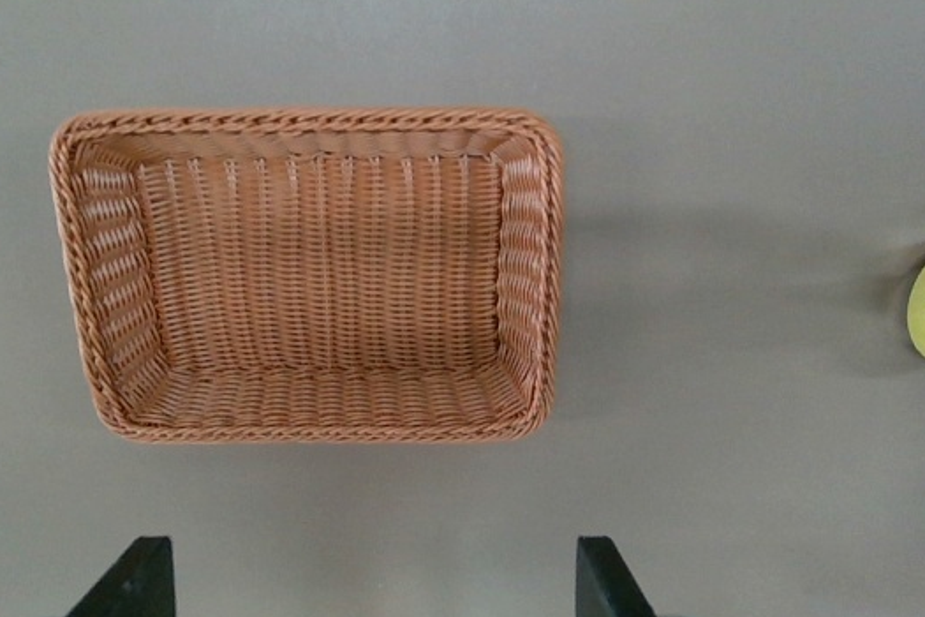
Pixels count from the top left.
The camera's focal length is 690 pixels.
The distance from the fingertips to the brown basket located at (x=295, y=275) is 390 mm.
